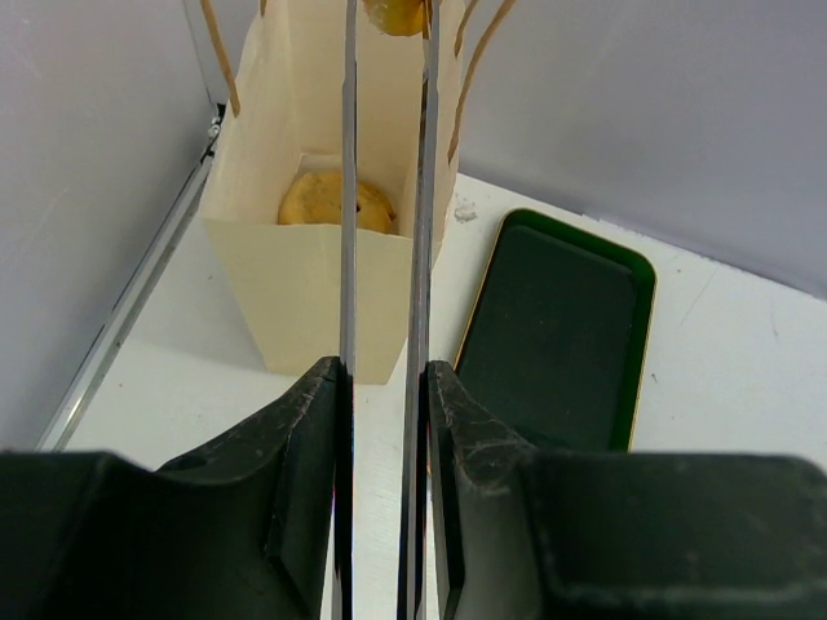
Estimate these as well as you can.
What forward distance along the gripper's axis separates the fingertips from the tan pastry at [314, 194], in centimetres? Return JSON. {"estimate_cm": 31.6}
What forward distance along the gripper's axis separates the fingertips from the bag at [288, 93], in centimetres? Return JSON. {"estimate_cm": 29.4}
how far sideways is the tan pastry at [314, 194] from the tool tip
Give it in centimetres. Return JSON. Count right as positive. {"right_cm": -8.3}
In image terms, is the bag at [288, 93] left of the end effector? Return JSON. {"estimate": true}
